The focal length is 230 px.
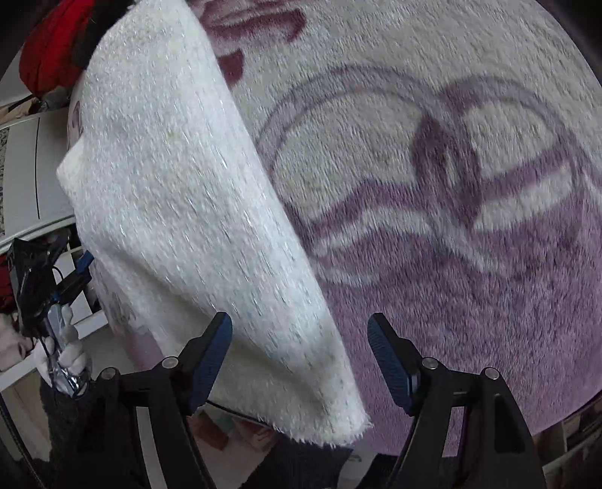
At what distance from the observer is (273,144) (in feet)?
0.562

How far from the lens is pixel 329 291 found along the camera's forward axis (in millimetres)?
181

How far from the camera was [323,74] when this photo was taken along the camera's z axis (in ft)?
0.440

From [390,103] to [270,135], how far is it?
0.314 feet

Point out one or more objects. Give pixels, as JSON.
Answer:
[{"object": "white wardrobe", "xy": [22, 169]}, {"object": "cream fleece jacket", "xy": [180, 195]}]

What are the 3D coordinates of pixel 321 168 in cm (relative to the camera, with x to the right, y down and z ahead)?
(1.7, -5.1, 15.9)

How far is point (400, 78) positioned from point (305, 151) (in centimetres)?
8.8

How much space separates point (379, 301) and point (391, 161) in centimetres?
10.1

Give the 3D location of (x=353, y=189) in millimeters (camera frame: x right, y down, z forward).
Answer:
(39, -35, 153)

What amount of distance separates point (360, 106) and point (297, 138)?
0.173 ft

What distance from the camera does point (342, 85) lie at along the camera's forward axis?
0.433 feet

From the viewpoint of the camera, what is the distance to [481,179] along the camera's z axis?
10.6cm

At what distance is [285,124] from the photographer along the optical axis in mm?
162

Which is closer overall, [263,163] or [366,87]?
[366,87]

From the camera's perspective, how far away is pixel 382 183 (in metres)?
0.143

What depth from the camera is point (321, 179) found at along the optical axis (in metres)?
0.162
